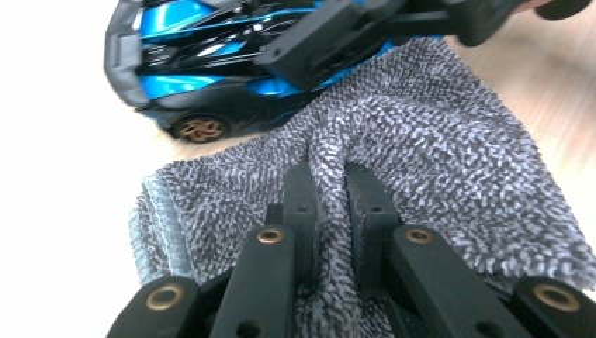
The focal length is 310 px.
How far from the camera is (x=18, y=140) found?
0.141m

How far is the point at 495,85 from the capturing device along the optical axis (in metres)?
0.159

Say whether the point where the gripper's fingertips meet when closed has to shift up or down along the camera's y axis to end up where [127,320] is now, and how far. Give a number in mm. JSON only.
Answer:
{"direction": "down", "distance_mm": 17}

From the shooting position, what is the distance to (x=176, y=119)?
121 millimetres

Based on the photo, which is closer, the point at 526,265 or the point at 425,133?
the point at 526,265

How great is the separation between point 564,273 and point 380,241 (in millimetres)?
39

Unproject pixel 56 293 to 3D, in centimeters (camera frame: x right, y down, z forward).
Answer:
(-9.4, 4.8, 11.7)

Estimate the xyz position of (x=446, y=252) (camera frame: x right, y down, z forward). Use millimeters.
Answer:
(30, 17, 62)

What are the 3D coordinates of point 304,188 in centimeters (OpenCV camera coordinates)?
(0.2, 0.5, 7.9)

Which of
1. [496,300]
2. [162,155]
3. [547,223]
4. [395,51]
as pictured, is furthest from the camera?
[162,155]

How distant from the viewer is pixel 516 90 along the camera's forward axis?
15.8cm

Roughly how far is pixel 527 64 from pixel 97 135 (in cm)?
22.4

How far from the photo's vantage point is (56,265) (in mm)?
121

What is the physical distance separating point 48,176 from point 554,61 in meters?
0.261

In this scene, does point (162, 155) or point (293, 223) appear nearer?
point (293, 223)

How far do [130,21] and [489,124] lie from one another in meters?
0.142

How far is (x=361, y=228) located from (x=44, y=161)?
14.7 cm

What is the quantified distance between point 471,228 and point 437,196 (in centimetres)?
1.2

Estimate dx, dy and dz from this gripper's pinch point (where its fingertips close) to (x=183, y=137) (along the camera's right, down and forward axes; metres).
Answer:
(-0.060, -0.022, 0.021)

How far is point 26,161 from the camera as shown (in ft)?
0.451

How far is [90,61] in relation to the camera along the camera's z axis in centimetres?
15.9

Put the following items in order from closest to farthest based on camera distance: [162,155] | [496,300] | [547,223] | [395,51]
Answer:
1. [496,300]
2. [547,223]
3. [395,51]
4. [162,155]

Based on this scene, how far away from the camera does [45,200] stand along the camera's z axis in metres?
0.131

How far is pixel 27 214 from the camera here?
128mm

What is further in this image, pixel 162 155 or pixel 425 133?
pixel 162 155

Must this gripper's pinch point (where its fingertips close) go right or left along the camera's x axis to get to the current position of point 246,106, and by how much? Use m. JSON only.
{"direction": "left", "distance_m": 0.031}

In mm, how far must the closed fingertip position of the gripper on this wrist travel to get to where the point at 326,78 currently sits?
42
